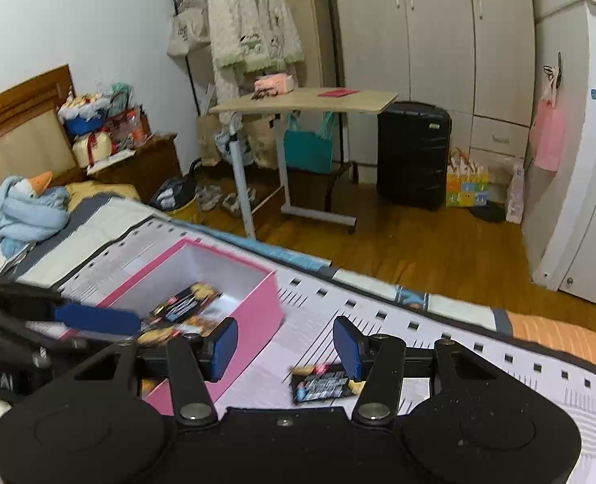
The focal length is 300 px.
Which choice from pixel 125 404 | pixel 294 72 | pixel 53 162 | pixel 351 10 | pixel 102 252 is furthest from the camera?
pixel 294 72

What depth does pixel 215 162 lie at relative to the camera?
1.793m

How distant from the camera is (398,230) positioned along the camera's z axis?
1.360 meters

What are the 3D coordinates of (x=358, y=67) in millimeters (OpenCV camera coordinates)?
(317, -890, 1335)

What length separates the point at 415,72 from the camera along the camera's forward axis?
1260 millimetres

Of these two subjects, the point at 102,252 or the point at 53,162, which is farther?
the point at 53,162

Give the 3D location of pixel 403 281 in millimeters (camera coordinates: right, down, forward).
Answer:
(405, 147, 1102)

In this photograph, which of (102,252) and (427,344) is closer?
(427,344)

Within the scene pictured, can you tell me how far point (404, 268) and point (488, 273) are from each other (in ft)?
1.240

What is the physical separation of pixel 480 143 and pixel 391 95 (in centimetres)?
78.0

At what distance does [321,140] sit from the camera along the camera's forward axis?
1.468 m

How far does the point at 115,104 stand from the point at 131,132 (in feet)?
0.681

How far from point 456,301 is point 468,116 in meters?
1.256

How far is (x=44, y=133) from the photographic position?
0.899 metres

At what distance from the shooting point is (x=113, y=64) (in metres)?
1.187

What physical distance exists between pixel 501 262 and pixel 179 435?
1.413 meters

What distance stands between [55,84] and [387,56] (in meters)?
1.614

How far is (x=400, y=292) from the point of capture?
20.15 inches

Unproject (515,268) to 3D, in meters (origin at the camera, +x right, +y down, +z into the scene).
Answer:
(0.956, 0.104, 1.068)

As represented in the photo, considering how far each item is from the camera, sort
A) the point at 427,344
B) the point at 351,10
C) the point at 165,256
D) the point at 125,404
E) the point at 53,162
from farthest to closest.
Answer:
the point at 351,10, the point at 53,162, the point at 165,256, the point at 427,344, the point at 125,404

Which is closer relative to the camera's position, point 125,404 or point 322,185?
point 125,404

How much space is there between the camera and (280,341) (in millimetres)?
429

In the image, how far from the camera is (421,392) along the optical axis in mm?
329
